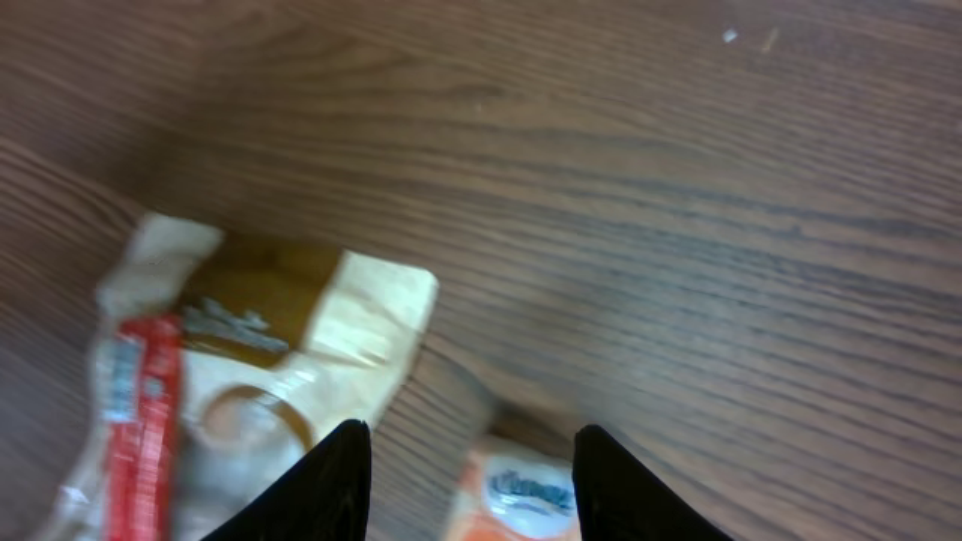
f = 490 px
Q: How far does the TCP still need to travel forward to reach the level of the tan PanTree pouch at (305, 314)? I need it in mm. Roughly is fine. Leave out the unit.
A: 108
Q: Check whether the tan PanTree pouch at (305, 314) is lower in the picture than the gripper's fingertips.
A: no
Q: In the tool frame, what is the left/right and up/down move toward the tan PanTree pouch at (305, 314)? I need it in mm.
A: 73 left, then 33 down
